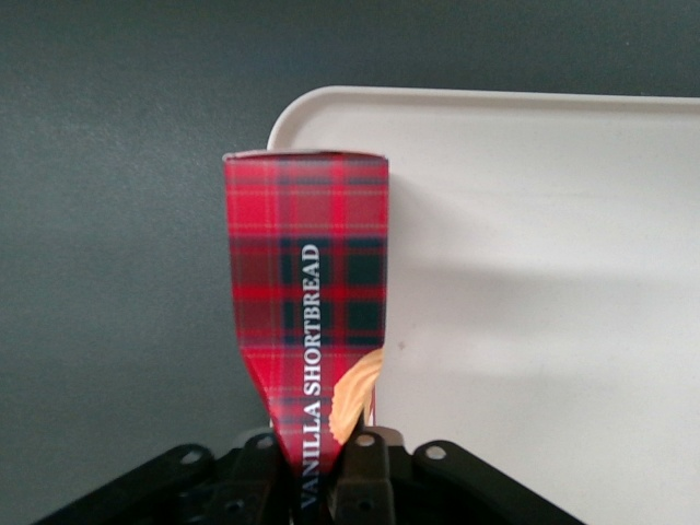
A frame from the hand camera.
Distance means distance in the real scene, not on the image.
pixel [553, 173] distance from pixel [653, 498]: 20.3 centimetres
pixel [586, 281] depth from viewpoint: 23.5 centimetres
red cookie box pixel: [310, 275]
